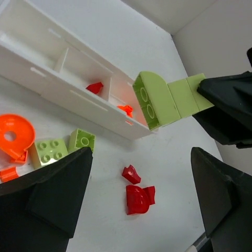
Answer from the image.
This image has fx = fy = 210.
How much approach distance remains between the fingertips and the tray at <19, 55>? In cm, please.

13.0 cm.

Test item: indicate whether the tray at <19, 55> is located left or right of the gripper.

Left.

